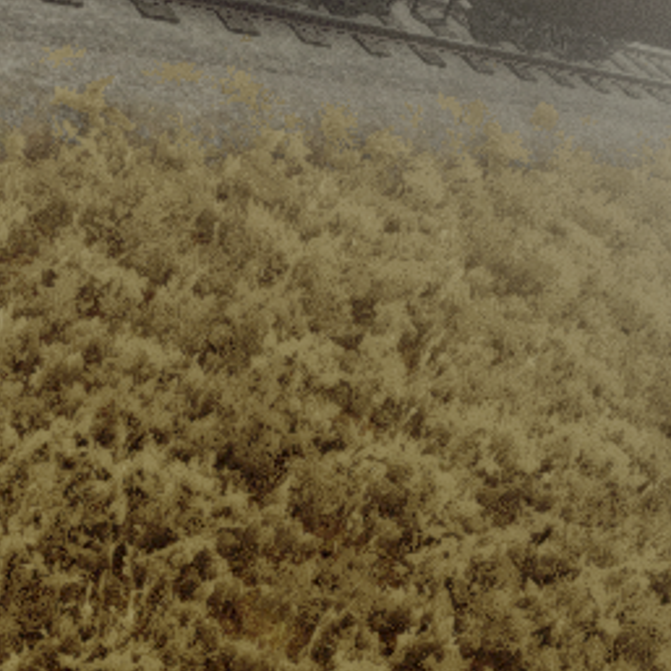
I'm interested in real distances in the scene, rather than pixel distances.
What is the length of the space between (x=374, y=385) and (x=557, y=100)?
8.16 m

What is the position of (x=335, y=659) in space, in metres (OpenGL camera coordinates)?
(0.05, -1.78, -4.90)

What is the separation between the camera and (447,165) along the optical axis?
1033 cm

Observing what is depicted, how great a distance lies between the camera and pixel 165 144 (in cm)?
796

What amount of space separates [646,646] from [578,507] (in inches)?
46.4

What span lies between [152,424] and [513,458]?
2.78m

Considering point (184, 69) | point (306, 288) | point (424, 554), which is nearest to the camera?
point (424, 554)

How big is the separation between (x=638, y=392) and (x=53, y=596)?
556 cm

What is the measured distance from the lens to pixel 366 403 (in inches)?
267

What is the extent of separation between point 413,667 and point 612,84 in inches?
486

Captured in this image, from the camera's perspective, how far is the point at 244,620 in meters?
5.20

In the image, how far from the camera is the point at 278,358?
20.1 ft

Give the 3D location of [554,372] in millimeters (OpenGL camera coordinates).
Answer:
(2241, -344, -8225)

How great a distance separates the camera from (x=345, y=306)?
6949 mm

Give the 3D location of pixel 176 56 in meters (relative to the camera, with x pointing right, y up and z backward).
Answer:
(-1.64, 3.02, -8.97)

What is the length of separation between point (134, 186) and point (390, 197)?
2.92 meters

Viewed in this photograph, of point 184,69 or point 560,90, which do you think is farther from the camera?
point 560,90

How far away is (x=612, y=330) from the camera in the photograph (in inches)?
342

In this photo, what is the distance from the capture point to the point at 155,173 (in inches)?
274

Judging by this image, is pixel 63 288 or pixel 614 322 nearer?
pixel 63 288

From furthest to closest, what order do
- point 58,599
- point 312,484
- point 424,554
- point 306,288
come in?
1. point 306,288
2. point 312,484
3. point 424,554
4. point 58,599

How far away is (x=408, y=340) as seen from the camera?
769 cm

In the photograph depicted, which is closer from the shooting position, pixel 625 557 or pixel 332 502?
pixel 332 502
